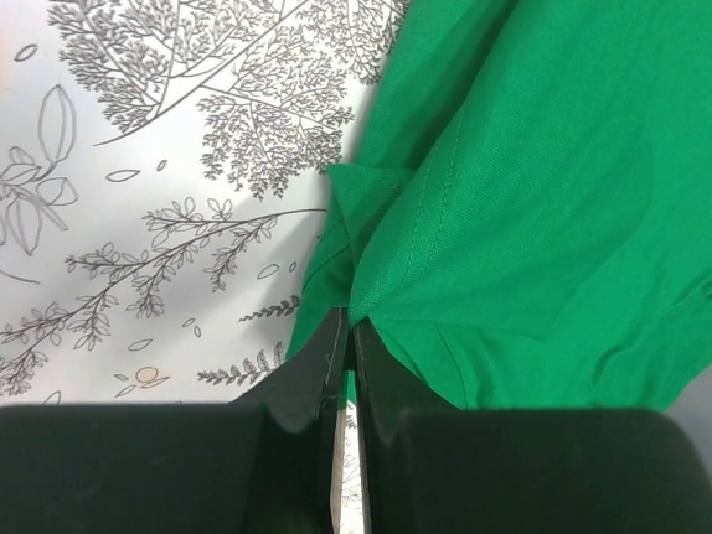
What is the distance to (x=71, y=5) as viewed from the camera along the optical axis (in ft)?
0.381

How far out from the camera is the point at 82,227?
0.143 meters

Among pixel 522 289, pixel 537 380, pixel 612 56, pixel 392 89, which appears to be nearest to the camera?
pixel 392 89

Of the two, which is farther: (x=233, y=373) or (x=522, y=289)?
(x=522, y=289)

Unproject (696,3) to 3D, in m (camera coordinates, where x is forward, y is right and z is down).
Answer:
(0.197, 0.140, -0.108)

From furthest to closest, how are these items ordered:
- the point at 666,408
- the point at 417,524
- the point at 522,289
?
the point at 666,408 → the point at 522,289 → the point at 417,524

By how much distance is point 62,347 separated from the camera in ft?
0.520

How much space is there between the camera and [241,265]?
0.564 ft

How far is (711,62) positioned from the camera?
21.8cm

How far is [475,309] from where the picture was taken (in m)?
0.217

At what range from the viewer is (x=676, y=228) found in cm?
27.0

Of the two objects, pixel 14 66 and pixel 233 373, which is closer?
pixel 14 66

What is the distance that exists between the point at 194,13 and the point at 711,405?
0.543 metres

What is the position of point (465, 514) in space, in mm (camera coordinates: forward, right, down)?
(29, 7, 15)

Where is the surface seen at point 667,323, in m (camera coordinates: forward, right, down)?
(0.326, 0.210, 0.038)

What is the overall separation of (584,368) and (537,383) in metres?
0.043

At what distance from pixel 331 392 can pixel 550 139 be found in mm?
144

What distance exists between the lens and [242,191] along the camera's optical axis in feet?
0.520

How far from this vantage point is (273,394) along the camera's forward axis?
8.2 centimetres

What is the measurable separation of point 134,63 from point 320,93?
0.054m

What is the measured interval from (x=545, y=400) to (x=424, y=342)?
12.2 centimetres

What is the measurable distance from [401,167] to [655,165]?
0.482ft

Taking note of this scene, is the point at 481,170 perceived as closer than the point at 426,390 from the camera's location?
No
